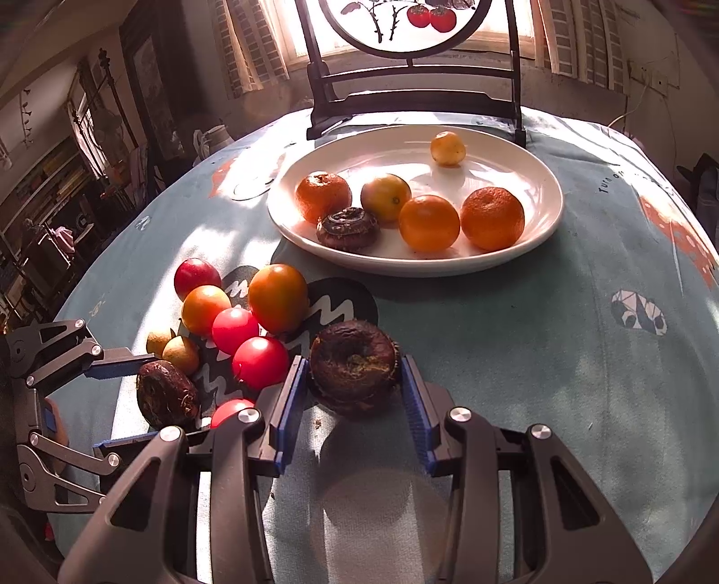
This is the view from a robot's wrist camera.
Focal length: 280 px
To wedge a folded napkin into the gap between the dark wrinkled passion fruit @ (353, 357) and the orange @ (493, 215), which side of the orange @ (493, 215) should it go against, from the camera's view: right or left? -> left
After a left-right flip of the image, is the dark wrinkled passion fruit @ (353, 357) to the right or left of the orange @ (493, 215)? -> right
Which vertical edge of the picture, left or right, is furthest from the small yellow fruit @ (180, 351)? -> right
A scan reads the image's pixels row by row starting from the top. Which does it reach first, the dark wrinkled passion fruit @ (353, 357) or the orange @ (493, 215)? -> the orange
